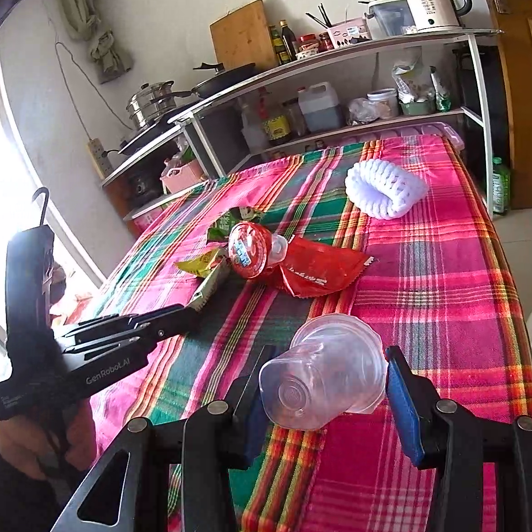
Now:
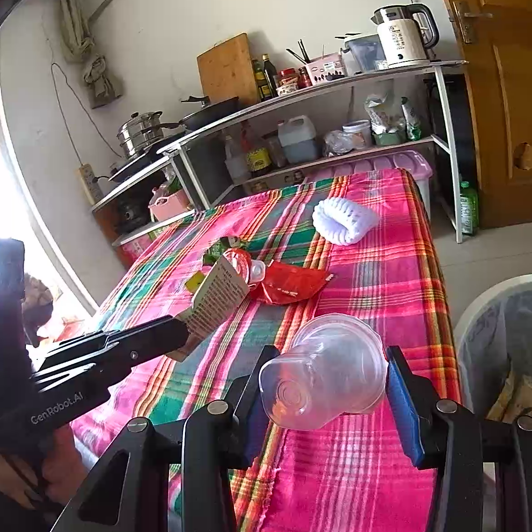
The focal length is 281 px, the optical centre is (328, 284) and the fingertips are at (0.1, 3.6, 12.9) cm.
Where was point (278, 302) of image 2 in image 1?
[301, 294]
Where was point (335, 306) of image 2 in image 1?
[379, 302]
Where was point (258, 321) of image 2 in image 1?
[273, 319]
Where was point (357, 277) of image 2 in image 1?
[405, 262]
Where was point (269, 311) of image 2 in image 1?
[289, 305]
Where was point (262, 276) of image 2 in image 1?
[282, 256]
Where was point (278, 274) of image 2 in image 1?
[300, 254]
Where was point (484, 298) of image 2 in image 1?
out of view
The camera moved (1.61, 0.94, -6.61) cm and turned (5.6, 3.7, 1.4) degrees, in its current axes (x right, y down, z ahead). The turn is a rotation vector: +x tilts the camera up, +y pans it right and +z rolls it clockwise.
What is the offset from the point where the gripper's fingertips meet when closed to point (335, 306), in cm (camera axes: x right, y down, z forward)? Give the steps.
Same point in image 1: (379, 302)
Lens distortion: small
Corrected for the turn = (379, 302) rotated by (-5.6, -3.7, -1.4) degrees = (362, 328)
Parallax in x = 362 - 335 = 27 px
Pixels from centre = 362 - 328 = 34 px
Depth = (focal length · move right - pixels from centre · move ahead) / parallax = (281 · 1.61 - 34 · (-6.61)) / 27 = (452.41 - (-224.74)) / 27 = 677.15 / 27 = 25.1 cm
Right of the camera = (x - centre x) · depth / focal length = (335 - 328) · 25.1 / 281 = 0.6 cm
Down from the camera = (y - centre y) · depth / focal length = (306 - 284) · 25.1 / 281 = 2.0 cm
Offset = (right, down, depth) - fingertips = (0.6, 2.0, 25.1) - (0.1, 3.6, 12.9) = (0.5, -1.6, 12.2) cm
Would the fingertips close on that exact spot? no
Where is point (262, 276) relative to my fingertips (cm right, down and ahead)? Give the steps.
Same point in image 1: (282, 256)
Lens distortion: small
Corrected for the turn = (282, 256) rotated by (-5.6, -3.7, -1.4) degrees = (263, 285)
Parallax in y = 285 - 276 = 9 px, too small to triangulate
Depth by eye ≈ 28.9 cm
Right of the camera ≈ -7.0 cm
Down from the camera ≈ -0.8 cm
Offset = (right, down, depth) - fingertips = (-7.0, -0.8, 28.9) - (0.1, 3.6, 12.9) = (-7.1, -4.4, 16.0) cm
Would the fingertips close on that exact spot? no
